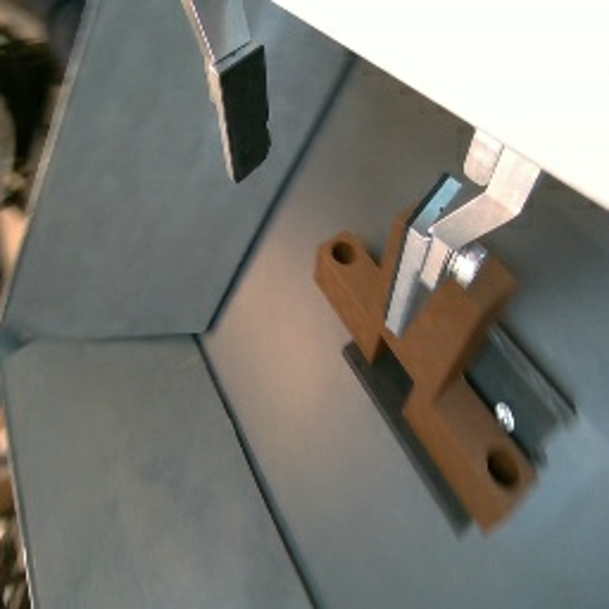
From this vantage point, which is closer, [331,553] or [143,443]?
[331,553]

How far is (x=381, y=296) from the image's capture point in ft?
0.779

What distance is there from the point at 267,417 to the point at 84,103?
0.948 ft

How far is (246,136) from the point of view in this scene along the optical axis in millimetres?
153

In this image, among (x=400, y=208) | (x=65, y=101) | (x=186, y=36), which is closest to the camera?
(x=400, y=208)

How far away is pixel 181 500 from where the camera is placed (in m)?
0.356

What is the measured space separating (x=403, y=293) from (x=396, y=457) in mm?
194

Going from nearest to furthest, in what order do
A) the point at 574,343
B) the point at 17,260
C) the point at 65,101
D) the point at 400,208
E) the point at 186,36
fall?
the point at 574,343, the point at 400,208, the point at 186,36, the point at 65,101, the point at 17,260

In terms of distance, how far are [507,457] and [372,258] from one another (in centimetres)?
14.9

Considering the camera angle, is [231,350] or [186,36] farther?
[231,350]

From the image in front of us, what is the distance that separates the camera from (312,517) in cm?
33.2

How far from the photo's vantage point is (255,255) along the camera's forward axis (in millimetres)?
394

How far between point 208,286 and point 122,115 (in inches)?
5.92

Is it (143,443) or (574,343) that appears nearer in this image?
(574,343)

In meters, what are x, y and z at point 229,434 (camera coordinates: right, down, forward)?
(-0.071, 0.102, 0.386)

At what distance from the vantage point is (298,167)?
36.6 cm

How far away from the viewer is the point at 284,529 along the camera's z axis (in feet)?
1.147

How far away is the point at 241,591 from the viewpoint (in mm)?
322

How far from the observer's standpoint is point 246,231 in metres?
0.385

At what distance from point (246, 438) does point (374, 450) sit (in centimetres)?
14.4

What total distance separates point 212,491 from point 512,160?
13.51 inches

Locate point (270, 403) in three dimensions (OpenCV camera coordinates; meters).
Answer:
(-0.028, 0.074, 0.369)

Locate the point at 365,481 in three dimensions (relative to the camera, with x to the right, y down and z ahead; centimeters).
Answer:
(5.5, 11.0, 30.4)
